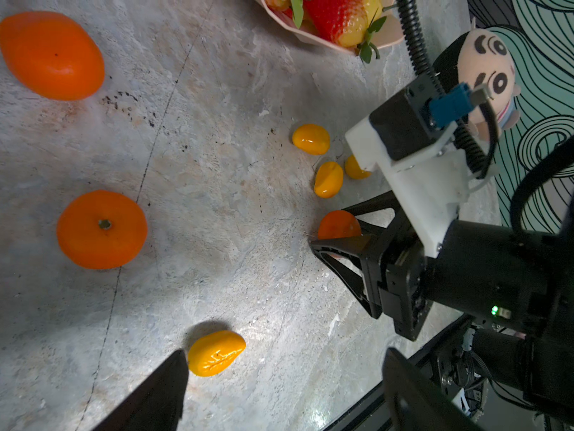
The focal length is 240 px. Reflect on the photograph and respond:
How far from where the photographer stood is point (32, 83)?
0.124m

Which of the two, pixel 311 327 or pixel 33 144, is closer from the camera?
pixel 33 144

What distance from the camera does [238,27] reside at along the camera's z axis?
0.215m

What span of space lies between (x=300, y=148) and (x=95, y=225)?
173mm

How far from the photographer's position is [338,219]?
230 millimetres

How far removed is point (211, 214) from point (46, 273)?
3.89 inches

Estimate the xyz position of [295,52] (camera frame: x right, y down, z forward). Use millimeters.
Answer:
(9, -154, 248)

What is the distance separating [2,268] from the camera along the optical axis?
0.127 meters

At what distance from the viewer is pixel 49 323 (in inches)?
5.30

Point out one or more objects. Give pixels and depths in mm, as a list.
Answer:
- yellow ovals (327, 179): 231 mm

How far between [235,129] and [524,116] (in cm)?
62.2

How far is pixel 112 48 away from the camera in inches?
6.43

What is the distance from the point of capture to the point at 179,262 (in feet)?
0.567

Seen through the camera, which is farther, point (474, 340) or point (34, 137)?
point (474, 340)

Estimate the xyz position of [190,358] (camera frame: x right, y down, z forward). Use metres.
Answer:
(-0.065, 0.091, 0.161)

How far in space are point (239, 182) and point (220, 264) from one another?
0.064 m

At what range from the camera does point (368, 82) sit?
0.306 m

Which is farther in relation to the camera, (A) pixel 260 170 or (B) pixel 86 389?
(A) pixel 260 170
